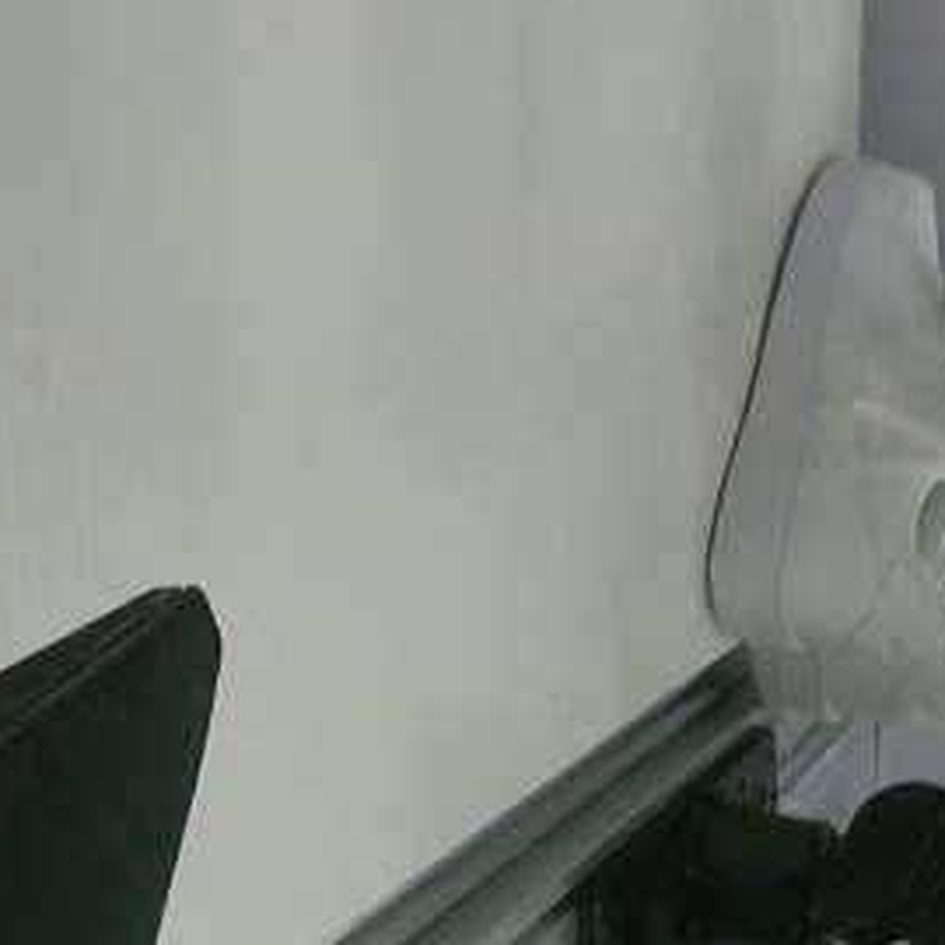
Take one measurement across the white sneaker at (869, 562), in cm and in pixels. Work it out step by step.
True size: about 22.7 cm
Opposite edges: (829, 717), (943, 280)
Size in the image = sqrt((943 - 829)^2 + (717 - 280)^2) = 452 px
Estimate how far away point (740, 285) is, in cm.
64.0
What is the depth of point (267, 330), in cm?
35.3
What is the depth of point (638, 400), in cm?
55.2
